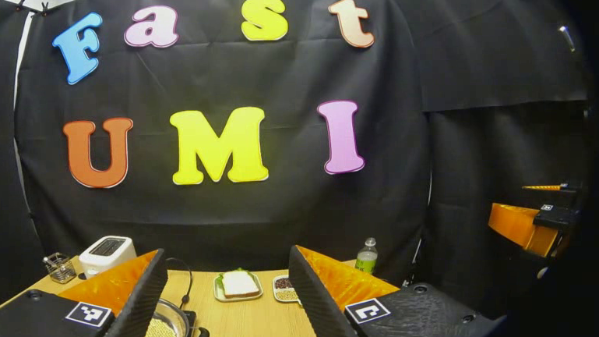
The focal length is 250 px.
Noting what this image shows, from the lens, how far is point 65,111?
0.608m

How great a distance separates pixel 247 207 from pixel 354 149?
455 mm

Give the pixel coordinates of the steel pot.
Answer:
[163, 335]

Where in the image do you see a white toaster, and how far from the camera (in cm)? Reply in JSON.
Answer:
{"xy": [107, 252], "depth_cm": 53.4}

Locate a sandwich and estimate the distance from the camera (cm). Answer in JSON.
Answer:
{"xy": [237, 285], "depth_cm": 66.0}

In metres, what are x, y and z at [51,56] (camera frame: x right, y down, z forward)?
(-0.989, -0.524, 0.534)

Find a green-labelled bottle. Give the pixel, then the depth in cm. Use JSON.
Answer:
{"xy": [368, 257], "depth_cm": 62.3}

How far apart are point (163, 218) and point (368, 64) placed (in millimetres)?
1019

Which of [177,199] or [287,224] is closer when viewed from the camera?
[177,199]

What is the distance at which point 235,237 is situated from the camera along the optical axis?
0.859m

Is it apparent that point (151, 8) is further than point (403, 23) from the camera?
No

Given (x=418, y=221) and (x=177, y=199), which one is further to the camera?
(x=418, y=221)

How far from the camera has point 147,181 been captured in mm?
756

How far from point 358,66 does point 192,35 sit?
0.651 metres

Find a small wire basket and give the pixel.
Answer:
(60, 267)

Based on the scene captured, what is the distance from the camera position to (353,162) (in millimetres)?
922

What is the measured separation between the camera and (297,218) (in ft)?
2.985

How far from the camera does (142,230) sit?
2.495 feet

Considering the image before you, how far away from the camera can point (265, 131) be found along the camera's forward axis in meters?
0.853

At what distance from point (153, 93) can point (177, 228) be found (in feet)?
1.856

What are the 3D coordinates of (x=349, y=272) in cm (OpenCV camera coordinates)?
(3.0, 6.2, 12.1)

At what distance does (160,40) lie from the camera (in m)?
0.700
